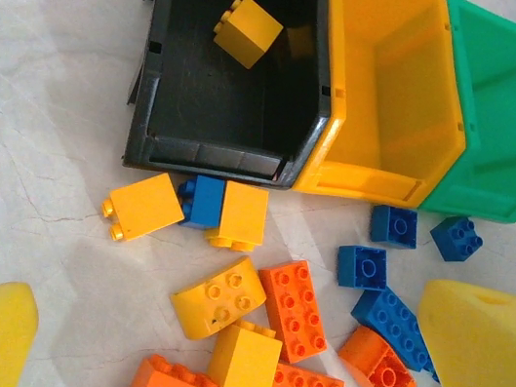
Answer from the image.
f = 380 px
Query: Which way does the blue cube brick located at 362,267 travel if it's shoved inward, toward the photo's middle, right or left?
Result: left
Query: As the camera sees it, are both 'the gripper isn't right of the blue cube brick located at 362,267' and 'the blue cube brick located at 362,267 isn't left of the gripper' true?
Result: yes
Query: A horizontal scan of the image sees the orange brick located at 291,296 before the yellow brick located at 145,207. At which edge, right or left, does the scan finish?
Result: left
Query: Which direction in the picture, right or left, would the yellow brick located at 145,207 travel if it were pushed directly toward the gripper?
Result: right
